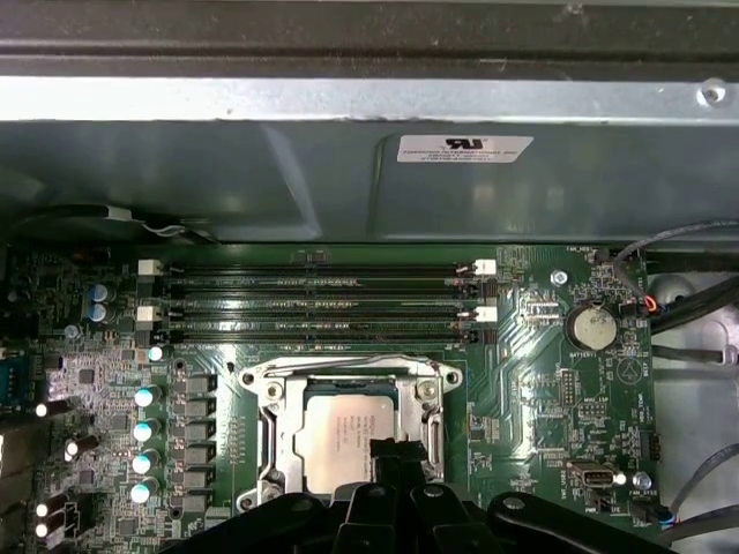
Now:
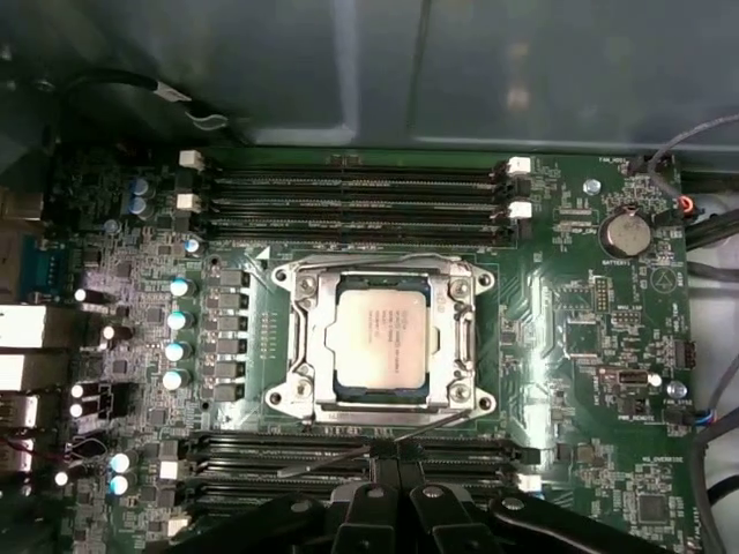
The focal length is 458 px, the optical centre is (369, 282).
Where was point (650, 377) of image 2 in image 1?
[615, 477]
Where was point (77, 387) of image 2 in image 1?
[42, 505]
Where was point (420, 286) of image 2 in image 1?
[388, 388]
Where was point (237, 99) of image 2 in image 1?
[193, 214]
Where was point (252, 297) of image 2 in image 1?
[219, 399]
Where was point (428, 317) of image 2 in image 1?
[396, 421]
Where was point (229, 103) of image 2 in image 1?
[185, 217]
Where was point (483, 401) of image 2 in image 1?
hidden
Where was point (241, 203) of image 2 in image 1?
[205, 306]
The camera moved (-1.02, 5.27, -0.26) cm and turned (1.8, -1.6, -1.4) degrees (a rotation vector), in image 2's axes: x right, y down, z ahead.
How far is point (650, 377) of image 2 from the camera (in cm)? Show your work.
Same point in image 1: (615, 477)
Lens distortion: small
With the camera's turn undone = (615, 477) rotated by (-1.8, 1.6, 1.4) degrees = (630, 504)
Shift in y = 504 − 377 = 127 px
Pixels from centre = 504 − 282 = 222 px
Depth = (focal length × move down − pixels from centre × move ahead) / shift = (458 × 5.27 − 222 × (-0.26)) / 127 = (2413.66 − (-57.72)) / 127 = 2471.38 / 127 = 19.5 cm
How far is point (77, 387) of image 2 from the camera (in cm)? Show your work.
Same point in image 1: (42, 505)
Lens distortion: small
With the camera's turn undone = (42, 505) rotated by (-1.8, 1.6, 1.4) degrees = (51, 511)
Shift in y = 511 − 387 = 124 px
Pixels from centre = 511 − 282 = 229 px
Depth = (focal length × move down − pixels from centre × move ahead) / shift = (458 × 5.27 − 229 × (-0.26)) / 124 = (2413.66 − (-59.54)) / 124 = 2473.2 / 124 = 19.9 cm
